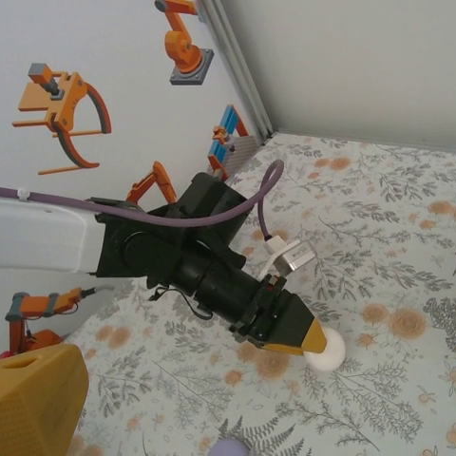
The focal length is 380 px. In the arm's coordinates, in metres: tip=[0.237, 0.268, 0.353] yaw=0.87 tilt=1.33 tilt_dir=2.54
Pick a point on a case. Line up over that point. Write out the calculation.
Case: pixel (328, 352)
Spot straight below the gripper: below the picture
Offset right in the picture ≈ -0.050 m
Offset up in the picture ≈ 0.177 m
Picture right, in the arm's axes = (cos(yaw), sin(yaw)) = (cos(0.87), sin(0.87)) = (0.645, 0.764)
Picture up, in the arm's axes = (-sin(yaw), cos(yaw)) = (-0.764, 0.645)
Move = offset right · picture right + offset up · picture up = -0.050 · (0.645, 0.764) + 0.177 · (-0.764, 0.645) = (-0.167, 0.076) m
New position = tip + move = (0.237, 0.268) + (-0.167, 0.076) = (0.070, 0.344) m
Length of the move = √((-0.167)² + 0.076²) = 0.183 m
Lined up already (within 0.02 m)? 0.183 ≥ 0.02, so no
